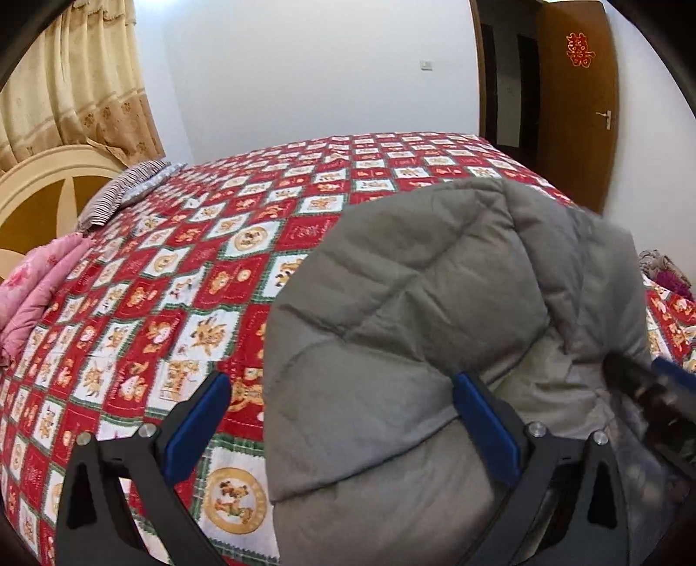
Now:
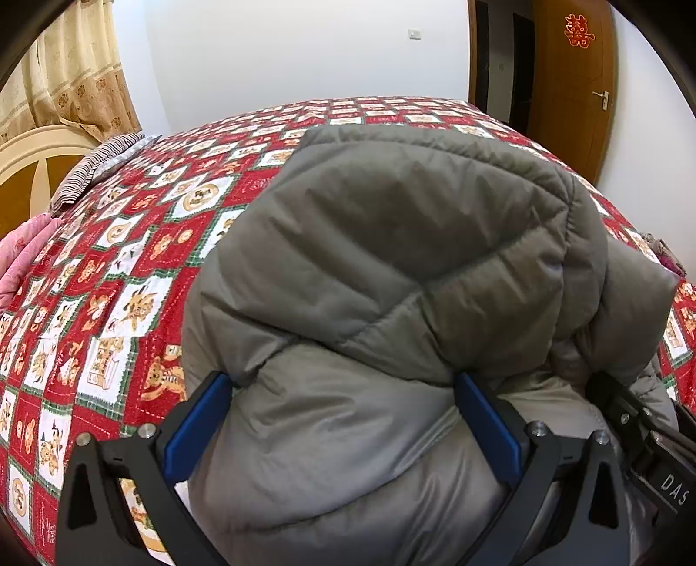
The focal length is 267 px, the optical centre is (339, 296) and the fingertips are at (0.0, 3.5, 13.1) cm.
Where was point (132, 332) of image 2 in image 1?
[208, 357]
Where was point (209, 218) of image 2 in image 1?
[264, 261]
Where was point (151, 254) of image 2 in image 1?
[210, 288]
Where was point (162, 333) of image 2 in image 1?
[240, 358]
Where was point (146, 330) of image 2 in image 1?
[221, 356]
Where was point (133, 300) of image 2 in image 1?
[200, 329]
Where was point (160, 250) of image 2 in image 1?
[219, 285]
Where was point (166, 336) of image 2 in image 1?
[244, 360]
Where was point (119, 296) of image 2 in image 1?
[184, 324]
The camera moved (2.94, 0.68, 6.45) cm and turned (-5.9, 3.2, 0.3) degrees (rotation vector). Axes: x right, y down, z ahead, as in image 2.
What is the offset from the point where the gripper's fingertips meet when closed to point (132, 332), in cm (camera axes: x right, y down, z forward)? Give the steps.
Same point in image 1: (208, 357)
Lens distortion: too large to triangulate
Depth by eye ≈ 17.7 cm
Right of the camera ≈ -17.8 cm
Down from the camera ≈ 3.1 cm
Offset = (right, down, depth) − fingertips = (-17.8, 3.1, 17.7) − (0.0, 3.5, 13.1) = (-17.8, -0.4, 4.6) cm
Between the fingers? no
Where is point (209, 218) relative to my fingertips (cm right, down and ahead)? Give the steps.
Same point in image 1: (264, 261)
Lens distortion: too large to triangulate
Depth by eye ≈ 27.3 cm
Right of the camera ≈ -15.1 cm
Down from the camera ≈ -9.0 cm
Offset = (right, down, depth) − fingertips = (-15.1, -9.0, 27.3) − (0.0, 3.5, 13.1) = (-15.1, -12.5, 14.2) cm
Between the fingers? no
